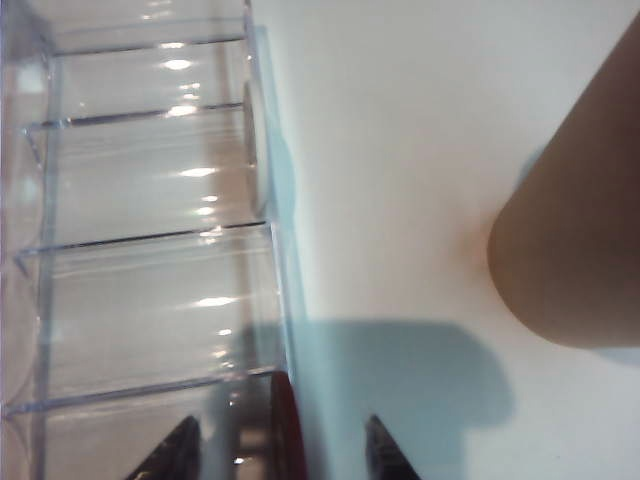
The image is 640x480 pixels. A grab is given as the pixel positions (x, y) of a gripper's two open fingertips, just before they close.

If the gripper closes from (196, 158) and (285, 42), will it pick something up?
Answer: No

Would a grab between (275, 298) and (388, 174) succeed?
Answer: No

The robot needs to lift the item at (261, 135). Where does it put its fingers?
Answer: [[216, 173], [314, 180]]

